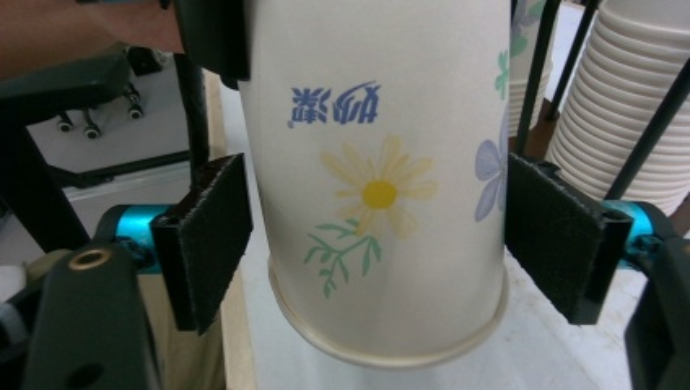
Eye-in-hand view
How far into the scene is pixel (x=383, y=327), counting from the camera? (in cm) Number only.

9.1

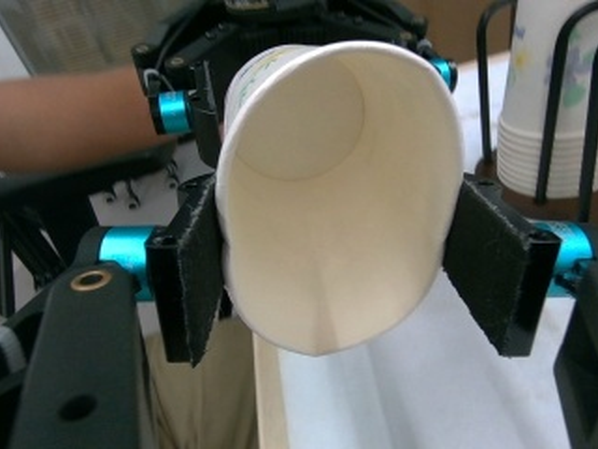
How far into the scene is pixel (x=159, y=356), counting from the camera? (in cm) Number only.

37.7

